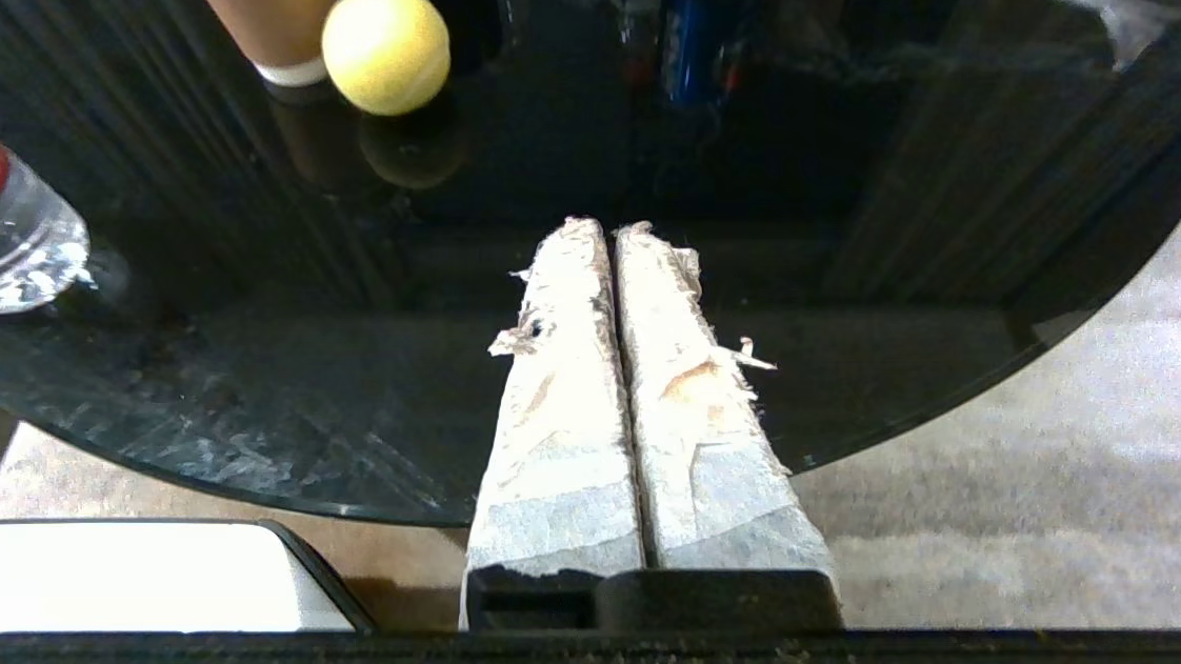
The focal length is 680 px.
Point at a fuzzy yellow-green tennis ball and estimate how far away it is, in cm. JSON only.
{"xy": [385, 34], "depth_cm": 33.8}
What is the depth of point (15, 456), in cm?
76.2
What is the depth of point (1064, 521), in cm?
64.3
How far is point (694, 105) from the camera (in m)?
0.366
